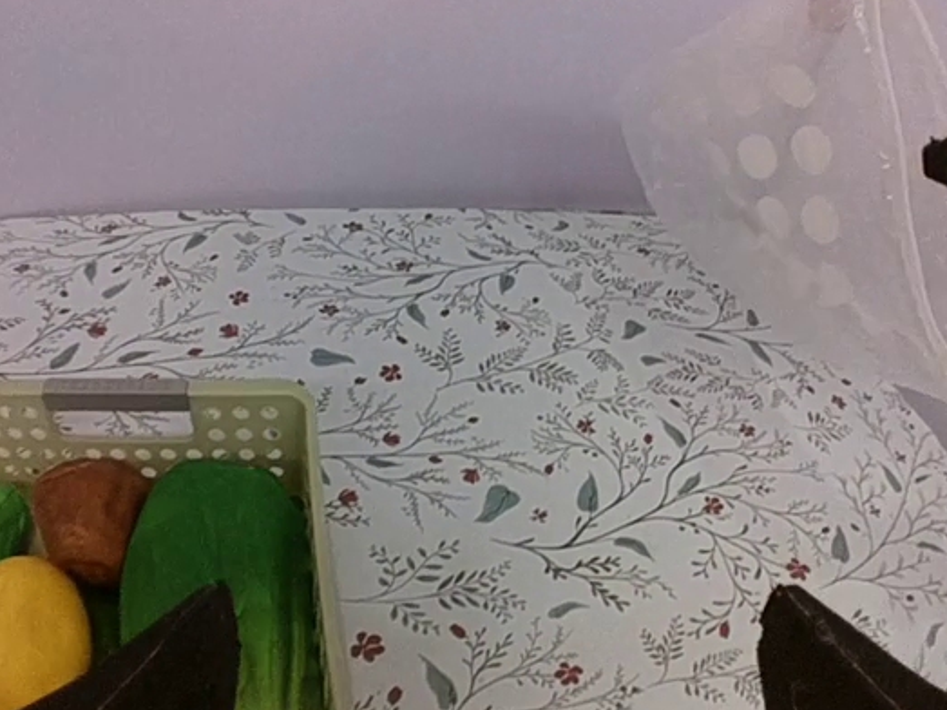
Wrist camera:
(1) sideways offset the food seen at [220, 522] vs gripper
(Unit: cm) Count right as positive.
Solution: -12.0
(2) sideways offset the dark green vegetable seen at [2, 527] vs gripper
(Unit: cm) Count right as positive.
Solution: -25.7
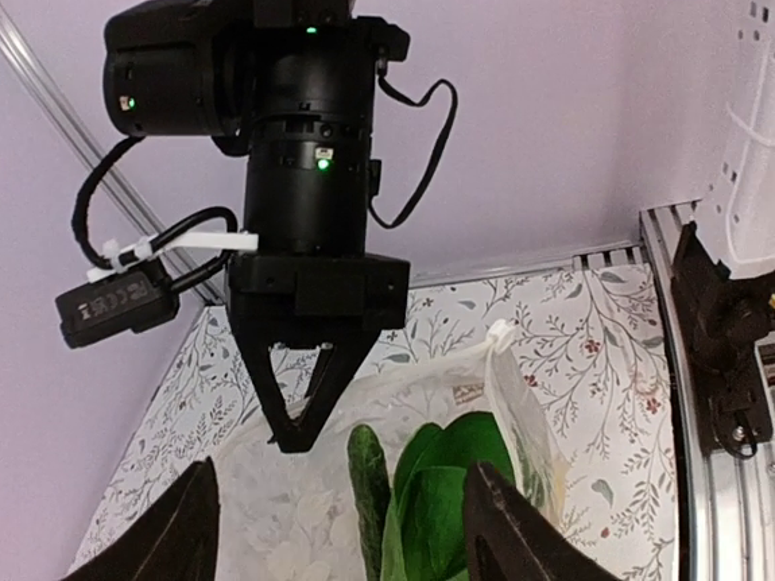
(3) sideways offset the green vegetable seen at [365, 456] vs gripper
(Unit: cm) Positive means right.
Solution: +1.4
